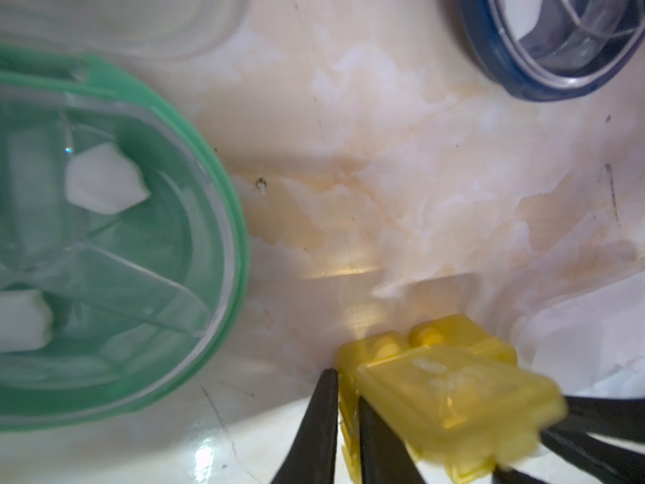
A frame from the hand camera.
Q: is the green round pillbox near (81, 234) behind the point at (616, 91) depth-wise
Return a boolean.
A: false
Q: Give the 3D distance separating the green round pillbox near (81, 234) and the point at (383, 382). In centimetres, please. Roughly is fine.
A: 8
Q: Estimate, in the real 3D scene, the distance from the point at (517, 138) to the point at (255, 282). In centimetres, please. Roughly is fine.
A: 10
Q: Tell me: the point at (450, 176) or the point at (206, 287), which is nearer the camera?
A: point at (206, 287)
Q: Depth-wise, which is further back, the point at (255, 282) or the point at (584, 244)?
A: point at (584, 244)
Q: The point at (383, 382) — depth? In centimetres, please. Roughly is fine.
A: 7
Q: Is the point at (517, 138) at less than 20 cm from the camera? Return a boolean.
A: true
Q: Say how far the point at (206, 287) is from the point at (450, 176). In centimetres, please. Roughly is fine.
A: 8
